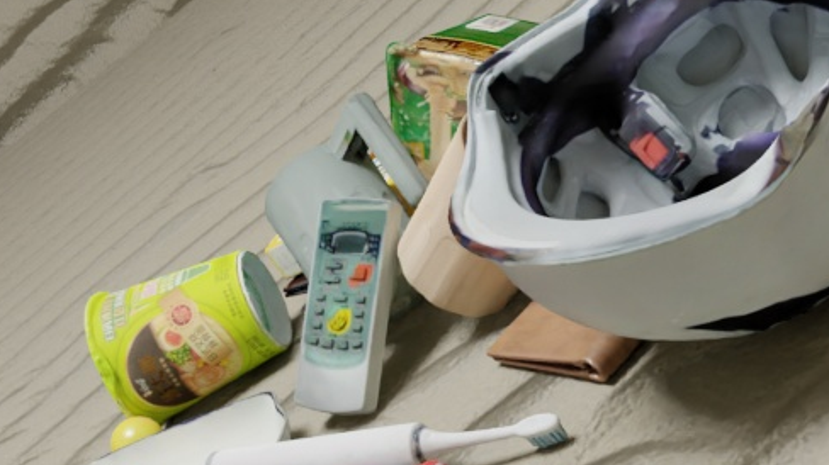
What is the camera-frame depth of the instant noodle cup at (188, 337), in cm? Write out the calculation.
Edges: (96, 368), (287, 309)
True size across the line of sight ≈ 14.7 cm
Size in the image = √((287 - 96)² + (368 - 309)²) = 200 px
Focal length ≈ 1560 px
Distance from the camera = focal length · true size / size in the image = 1560 · 14.7 / 200 = 114.7 cm
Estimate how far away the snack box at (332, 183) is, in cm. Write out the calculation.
Edges: (289, 253), (378, 173)
True size across the line of sight ≈ 8.9 cm
Size in the image = √((378 - 289)² + (253 - 173)²) = 120 px
Distance from the camera = focal length · true size / size in the image = 1560 · 8.9 / 120 = 115.7 cm
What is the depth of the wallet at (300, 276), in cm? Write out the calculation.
Edges: (266, 247), (408, 304)
True size across the line of sight ≈ 11.5 cm
Size in the image = √((408 - 266)² + (304 - 247)²) = 153 px
Distance from the camera = focal length · true size / size in the image = 1560 · 11.5 / 153 = 117.3 cm
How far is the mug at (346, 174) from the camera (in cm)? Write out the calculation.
Edges: (356, 93), (400, 314)
True size across the line of sight ≈ 14.9 cm
Size in the image = √((400 - 356)² + (314 - 93)²) = 225 px
Distance from the camera = focal length · true size / size in the image = 1560 · 14.9 / 225 = 103.3 cm
